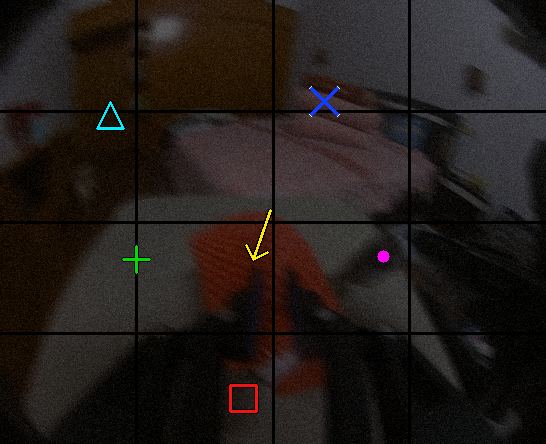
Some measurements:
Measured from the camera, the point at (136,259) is 29 cm away.
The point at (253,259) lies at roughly 15 cm from the camera.
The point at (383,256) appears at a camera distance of 17 cm.
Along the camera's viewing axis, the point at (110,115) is 222 cm out.
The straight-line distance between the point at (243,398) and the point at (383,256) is 19 cm.
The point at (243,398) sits 15 cm from the camera.
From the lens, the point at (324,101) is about 121 cm away.
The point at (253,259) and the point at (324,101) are 141 cm apart.
